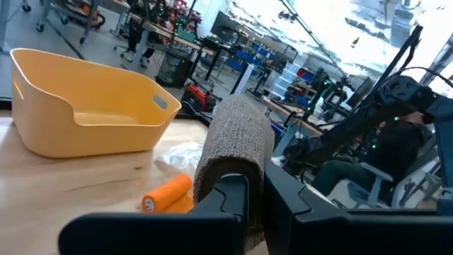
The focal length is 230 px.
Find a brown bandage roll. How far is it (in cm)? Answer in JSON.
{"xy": [238, 148], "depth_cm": 9.1}
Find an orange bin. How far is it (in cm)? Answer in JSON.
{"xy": [93, 109], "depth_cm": 53.6}
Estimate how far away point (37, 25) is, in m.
3.515
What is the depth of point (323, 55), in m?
4.616
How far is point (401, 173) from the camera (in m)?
1.769
